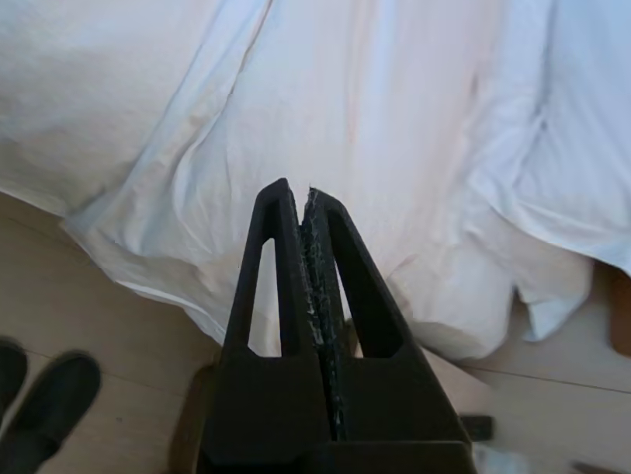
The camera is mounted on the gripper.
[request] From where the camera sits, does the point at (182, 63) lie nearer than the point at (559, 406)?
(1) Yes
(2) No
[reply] (1) Yes
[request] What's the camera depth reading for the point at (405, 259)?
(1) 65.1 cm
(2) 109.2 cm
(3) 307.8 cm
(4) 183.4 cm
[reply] (1) 65.1 cm
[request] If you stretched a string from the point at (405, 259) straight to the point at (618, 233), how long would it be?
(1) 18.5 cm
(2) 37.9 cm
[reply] (2) 37.9 cm
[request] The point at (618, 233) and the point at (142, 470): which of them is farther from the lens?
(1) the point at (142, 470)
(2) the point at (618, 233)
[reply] (1) the point at (142, 470)
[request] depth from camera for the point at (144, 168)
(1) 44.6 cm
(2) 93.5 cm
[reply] (1) 44.6 cm
